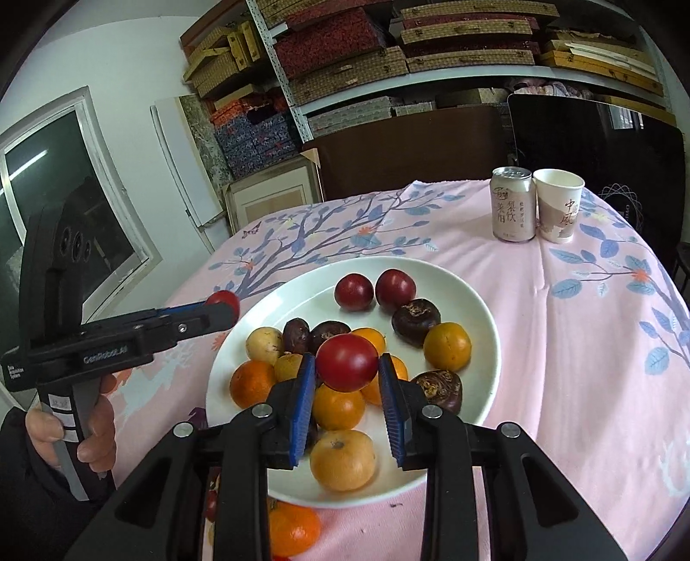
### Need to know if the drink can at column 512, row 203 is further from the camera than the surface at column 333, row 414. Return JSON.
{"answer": true}

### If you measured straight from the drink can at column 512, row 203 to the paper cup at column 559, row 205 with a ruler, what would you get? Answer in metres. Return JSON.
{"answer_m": 0.064}

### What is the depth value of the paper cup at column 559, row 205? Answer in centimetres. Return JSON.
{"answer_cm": 23.1}

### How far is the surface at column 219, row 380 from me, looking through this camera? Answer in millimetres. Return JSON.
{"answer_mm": 225}

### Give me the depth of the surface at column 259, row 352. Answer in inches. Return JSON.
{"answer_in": 9.0}

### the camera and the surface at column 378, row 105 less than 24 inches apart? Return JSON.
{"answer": false}

